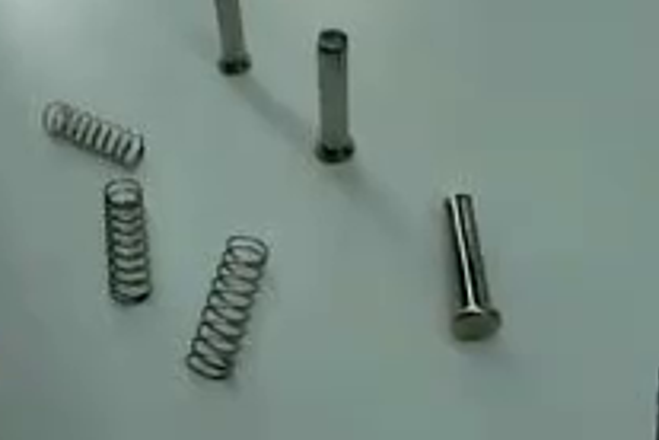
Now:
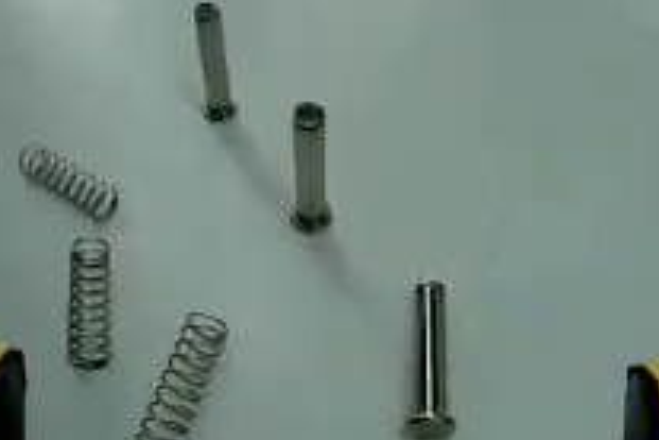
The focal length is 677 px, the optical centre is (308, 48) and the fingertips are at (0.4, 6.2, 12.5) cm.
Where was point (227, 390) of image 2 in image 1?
[270, 309]
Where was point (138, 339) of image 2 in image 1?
[173, 275]
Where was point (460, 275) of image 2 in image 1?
[483, 192]
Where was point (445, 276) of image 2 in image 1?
[470, 190]
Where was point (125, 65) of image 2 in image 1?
[141, 27]
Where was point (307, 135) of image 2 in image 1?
[331, 60]
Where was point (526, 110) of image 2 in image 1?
[527, 51]
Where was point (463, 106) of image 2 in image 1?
[466, 50]
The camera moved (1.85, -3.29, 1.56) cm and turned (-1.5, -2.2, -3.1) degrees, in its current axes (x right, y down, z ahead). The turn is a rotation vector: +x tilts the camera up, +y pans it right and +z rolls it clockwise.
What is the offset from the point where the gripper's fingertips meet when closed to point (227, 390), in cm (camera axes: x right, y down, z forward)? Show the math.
Match in image 1: (270, 309)
Lens distortion: too large to triangulate
Depth by eye ≈ 21.1 cm
Right of the camera ≈ -2.8 cm
Down from the camera ≈ 11.8 cm
Offset = (right, down, depth) - fingertips = (-2.8, 11.8, 21.1) - (0.4, 6.2, 12.5) = (-3.2, 5.6, 8.6) cm
If I closed now, would that point be between the fingertips? no
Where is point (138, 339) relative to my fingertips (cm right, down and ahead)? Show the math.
Match in image 1: (173, 275)
Lens distortion: too large to triangulate
Depth by eye ≈ 22.6 cm
Right of the camera ≈ -6.2 cm
Down from the camera ≈ 10.6 cm
Offset = (right, down, depth) - fingertips = (-6.2, 10.6, 22.6) - (0.4, 6.2, 12.5) = (-6.6, 4.4, 10.1) cm
If I closed now, would that point be between the fingertips? no
